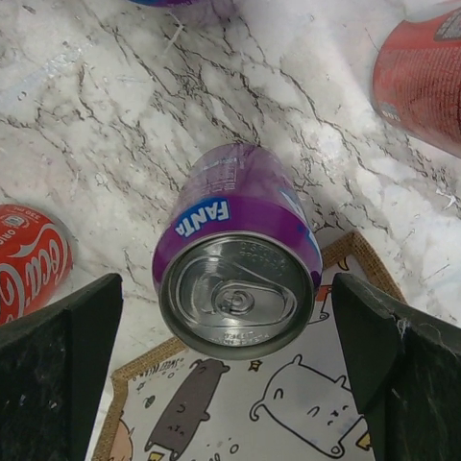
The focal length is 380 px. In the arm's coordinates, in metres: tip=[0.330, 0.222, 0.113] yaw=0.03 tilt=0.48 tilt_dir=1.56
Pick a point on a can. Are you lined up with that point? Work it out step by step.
Can: pixel (237, 268)
Where the gripper would land: (227, 278)
Offset right in the image ≈ 0.004 m
Offset up in the image ≈ 0.015 m
Image right, in the arm's axes = (cos(yaw), sin(yaw)) = (cos(0.03), sin(0.03)) = (1.000, 0.030)
Image up, in the arm's axes = (-sin(yaw), cos(yaw)) = (-0.030, 1.000)
Move = offset right · image right + offset up · image up = 0.004 · (1.000, 0.030) + 0.015 · (-0.030, 1.000) = (0.004, 0.015) m
Target = tip + move = (0.330, 0.222) + (0.004, 0.015) = (0.334, 0.237) m
Length of the move = √(0.004² + 0.015²) = 0.016 m
Lined up (within 0.02 m)? 0.016 < 0.02, so yes
